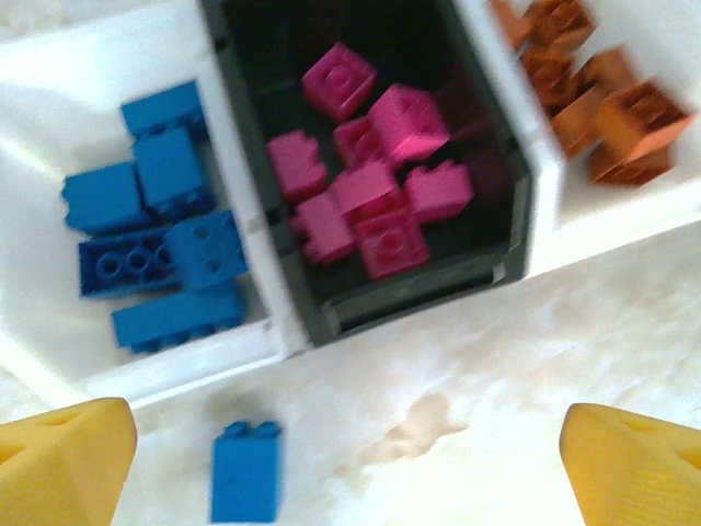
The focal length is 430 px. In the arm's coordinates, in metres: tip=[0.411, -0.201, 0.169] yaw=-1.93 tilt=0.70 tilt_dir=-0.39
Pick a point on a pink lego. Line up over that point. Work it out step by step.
Pink lego: at (340, 82)
Where the gripper would land: (337, 392)
Offset right in the image ≈ -0.002 m
Offset up in the image ≈ 0.181 m
Image right, in the arm's axes = (cos(yaw), sin(yaw)) = (cos(-1.93), sin(-1.93)) = (-0.352, -0.936)
Image up, in the arm's axes = (-sin(yaw), cos(yaw)) = (0.936, -0.352)
Move = offset right * image right + offset up * image up = -0.002 * (-0.352, -0.936) + 0.181 * (0.936, -0.352) = (0.170, -0.062) m
Goal = tip + move = (0.411, -0.201) + (0.170, -0.062) = (0.581, -0.263) m
Distance to move = sqrt(0.170^2 + (-0.062)^2) = 0.181 m
Lined up before the move (within 0.02 m)? 0.181 >= 0.02, so no
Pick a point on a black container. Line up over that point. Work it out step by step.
Black container: at (268, 41)
Where the gripper would land: (337, 392)
Offset right in the image ≈ -0.041 m
Offset up in the image ≈ 0.190 m
Image right, in the arm's axes = (cos(yaw), sin(yaw)) = (cos(-1.93), sin(-1.93)) = (-0.352, -0.936)
Image up, in the arm's axes = (-sin(yaw), cos(yaw)) = (0.936, -0.352)
Move = offset right * image right + offset up * image up = -0.041 * (-0.352, -0.936) + 0.190 * (0.936, -0.352) = (0.192, -0.029) m
Goal = tip + move = (0.411, -0.201) + (0.192, -0.029) = (0.603, -0.230) m
Distance to move = sqrt(0.192^2 + (-0.029)^2) = 0.194 m
Lined up before the move (within 0.02 m)? 0.194 >= 0.02, so no
